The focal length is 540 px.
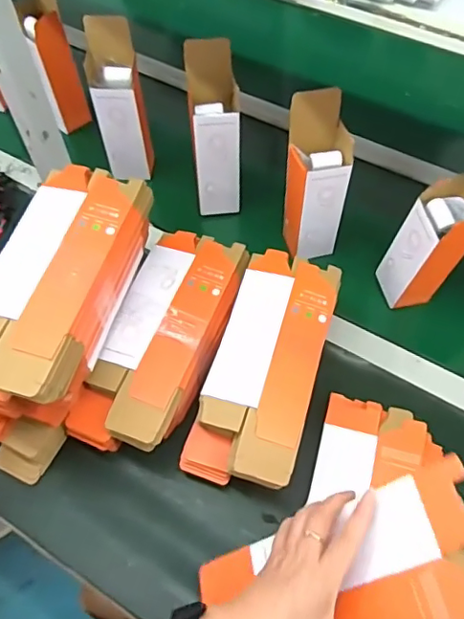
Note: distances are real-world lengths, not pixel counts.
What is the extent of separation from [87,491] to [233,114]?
0.515 metres

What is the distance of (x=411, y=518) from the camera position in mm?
416

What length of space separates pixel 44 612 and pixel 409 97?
131.5 centimetres

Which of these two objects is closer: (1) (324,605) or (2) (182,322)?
(1) (324,605)

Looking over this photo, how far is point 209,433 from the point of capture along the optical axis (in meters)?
0.623

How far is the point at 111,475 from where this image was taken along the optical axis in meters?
0.648

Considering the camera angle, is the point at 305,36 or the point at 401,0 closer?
the point at 401,0

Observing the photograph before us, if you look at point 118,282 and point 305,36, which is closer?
point 118,282

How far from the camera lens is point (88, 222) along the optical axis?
60.4cm

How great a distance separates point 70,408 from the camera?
0.632 metres

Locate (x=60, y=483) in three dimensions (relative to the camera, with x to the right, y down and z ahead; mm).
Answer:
(-203, 207, 641)

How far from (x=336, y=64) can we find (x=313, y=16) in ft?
0.386

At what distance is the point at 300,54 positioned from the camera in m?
1.318

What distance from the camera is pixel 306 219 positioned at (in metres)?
0.745

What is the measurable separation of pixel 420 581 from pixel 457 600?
2.8cm

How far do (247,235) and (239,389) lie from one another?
1.145ft

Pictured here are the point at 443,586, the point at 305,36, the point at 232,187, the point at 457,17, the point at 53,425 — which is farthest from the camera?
the point at 305,36

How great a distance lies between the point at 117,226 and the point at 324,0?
87.2 centimetres

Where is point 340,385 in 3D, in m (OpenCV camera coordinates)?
(0.135, 0.094, 0.674)

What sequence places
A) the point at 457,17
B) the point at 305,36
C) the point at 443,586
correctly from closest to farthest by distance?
1. the point at 443,586
2. the point at 457,17
3. the point at 305,36

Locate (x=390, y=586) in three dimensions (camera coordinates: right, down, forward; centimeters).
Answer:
(11.9, 20.8, 40.3)

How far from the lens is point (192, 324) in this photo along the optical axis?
25.39 inches

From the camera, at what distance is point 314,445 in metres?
0.634
